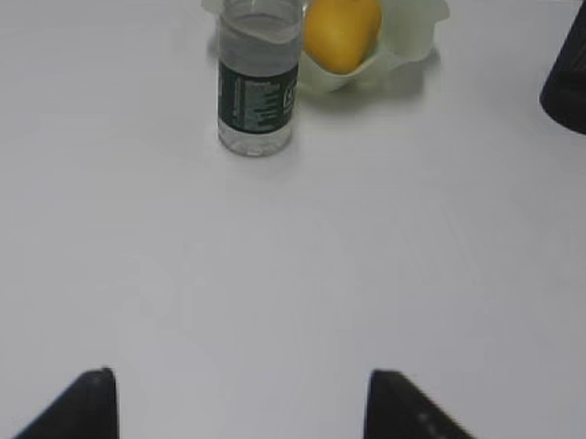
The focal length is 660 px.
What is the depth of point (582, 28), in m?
0.50
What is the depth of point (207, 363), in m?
0.39
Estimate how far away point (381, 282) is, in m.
0.44
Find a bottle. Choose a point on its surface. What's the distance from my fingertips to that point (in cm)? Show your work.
Where the fingertips would meet: pixel (238, 416), depth ≈ 12.0 cm
Bottle: pixel (262, 12), depth ≈ 42.9 cm
Ahead = object depth - fingertip depth = 42.9 - 12.0 = 30.9 cm
Right of the fingertips ≈ 2.1 cm
Down from the fingertips ≈ -18.0 cm
Straight-line distance = sqrt(ahead^2 + right^2 + down^2) = sqrt(30.9^2 + 2.1^2 + (-18.0)^2) = 35.8 cm
